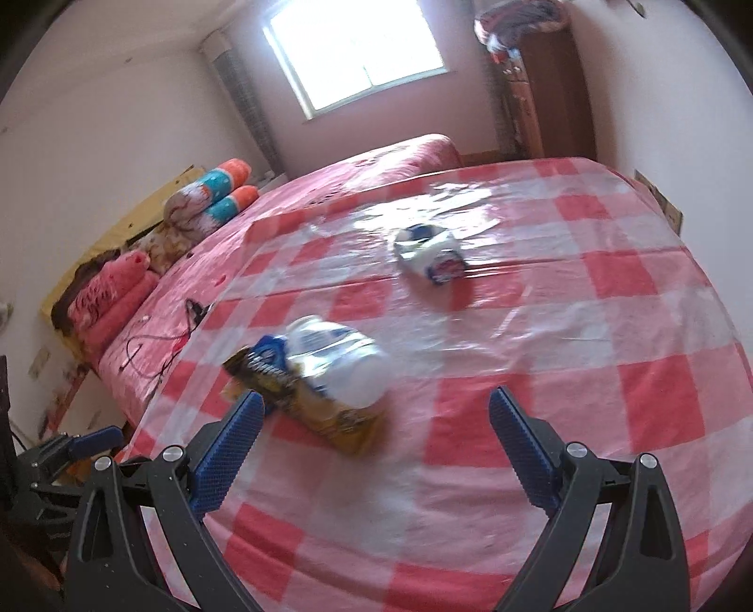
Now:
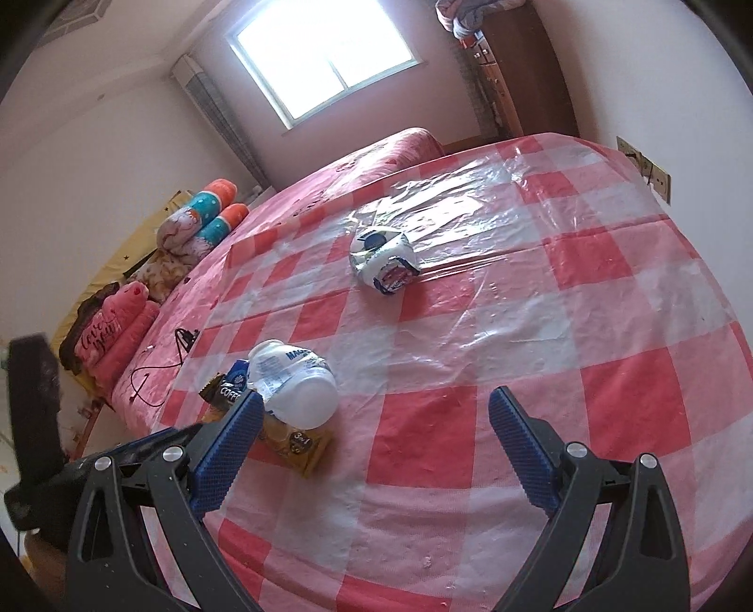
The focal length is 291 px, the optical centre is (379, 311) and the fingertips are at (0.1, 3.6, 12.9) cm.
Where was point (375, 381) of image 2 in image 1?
[429, 365]
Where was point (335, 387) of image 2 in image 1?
[390, 367]
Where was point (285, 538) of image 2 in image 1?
[325, 524]
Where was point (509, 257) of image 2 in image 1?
[553, 265]
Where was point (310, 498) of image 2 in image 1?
[357, 481]
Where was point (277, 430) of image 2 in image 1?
[323, 408]
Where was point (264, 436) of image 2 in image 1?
[299, 416]
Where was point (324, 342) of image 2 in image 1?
[369, 323]
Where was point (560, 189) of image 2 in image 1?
[595, 211]
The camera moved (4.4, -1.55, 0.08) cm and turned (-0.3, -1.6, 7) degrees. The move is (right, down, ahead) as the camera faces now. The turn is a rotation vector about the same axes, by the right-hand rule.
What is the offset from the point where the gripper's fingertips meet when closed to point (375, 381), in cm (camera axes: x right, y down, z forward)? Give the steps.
In image 1: (429, 365)
Lens distortion: small
With the camera's turn undone = (429, 365) rotated by (0.3, 1.6, -7) degrees = (443, 357)
Disparity in x = 443 - 375 = 68 px
Pixels from centre = 443 - 379 = 64 px
Depth = (focal length * move right - pixels from centre * move ahead) / disparity = (291 * 4.4 - 64 * 0.08) / 68 = (1280.4 - 5.12) / 68 = 1275.28 / 68 = 18.8 cm
Right of the camera = (x - centre x) * depth / focal length = (375 - 379) * 18.8 / 291 = -0.3 cm
Down from the camera = (y - centre y) * depth / focal length = (381 - 311) * 18.8 / 291 = 4.5 cm
From the fingertips = (right, down, depth) - fingertips = (-0.3, 4.5, 18.8) - (0.1, 3.6, 12.9) = (-0.4, 0.9, 5.9) cm
Between the fingers? no
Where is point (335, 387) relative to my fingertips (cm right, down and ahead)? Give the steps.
In image 1: (390, 367)
Lens distortion: small
With the camera's turn undone = (390, 367) rotated by (0.3, 1.6, -7) degrees = (405, 363)
Disparity in x = 405 - 335 = 70 px
Pixels from centre = 405 - 379 = 26 px
Depth = (focal length * move right - pixels from centre * move ahead) / disparity = (291 * 4.4 - 26 * 0.08) / 70 = (1280.4 - 2.08) / 70 = 1278.32 / 70 = 18.3 cm
Right of the camera ~ -2.9 cm
Down from the camera ~ 4.9 cm
From the fingertips = (right, down, depth) - fingertips = (-2.9, 4.9, 18.3) - (0.1, 3.6, 12.9) = (-3.0, 1.3, 5.4) cm
Between the fingers? no
